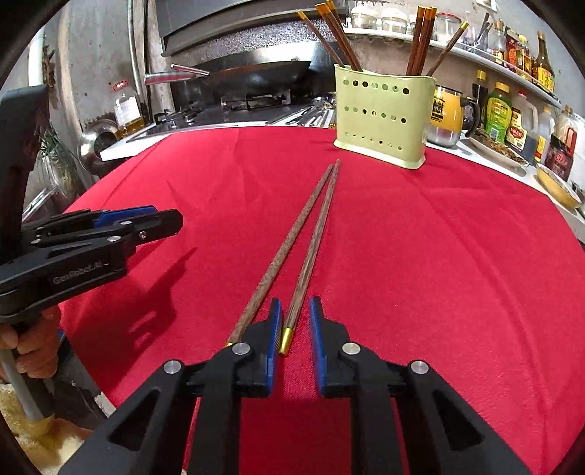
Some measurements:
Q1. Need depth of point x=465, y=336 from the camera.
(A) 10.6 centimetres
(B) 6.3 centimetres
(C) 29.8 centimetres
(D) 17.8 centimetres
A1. (A) 10.6 centimetres

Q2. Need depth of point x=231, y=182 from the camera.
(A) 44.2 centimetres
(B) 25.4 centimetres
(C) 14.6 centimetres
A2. (B) 25.4 centimetres

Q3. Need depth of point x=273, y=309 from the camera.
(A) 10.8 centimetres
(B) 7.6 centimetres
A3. (A) 10.8 centimetres

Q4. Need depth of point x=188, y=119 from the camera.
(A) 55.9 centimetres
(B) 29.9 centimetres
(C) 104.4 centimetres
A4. (A) 55.9 centimetres

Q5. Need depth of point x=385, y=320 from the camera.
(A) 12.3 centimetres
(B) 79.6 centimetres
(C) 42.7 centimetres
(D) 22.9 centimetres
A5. (A) 12.3 centimetres

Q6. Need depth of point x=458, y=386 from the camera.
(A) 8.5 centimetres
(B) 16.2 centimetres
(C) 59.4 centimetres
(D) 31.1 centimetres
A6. (A) 8.5 centimetres

